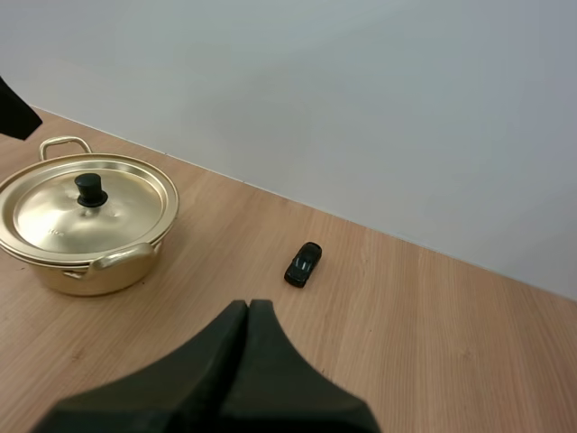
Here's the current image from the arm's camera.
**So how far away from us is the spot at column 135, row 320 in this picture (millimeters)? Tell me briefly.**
Depth: 343 millimeters.

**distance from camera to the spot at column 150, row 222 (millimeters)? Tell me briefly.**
About 352 millimeters.

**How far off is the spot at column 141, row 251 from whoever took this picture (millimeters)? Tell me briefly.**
It's 295 millimeters away.

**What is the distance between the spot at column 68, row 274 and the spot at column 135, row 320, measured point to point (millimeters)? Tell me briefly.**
Close to 78 millimeters.

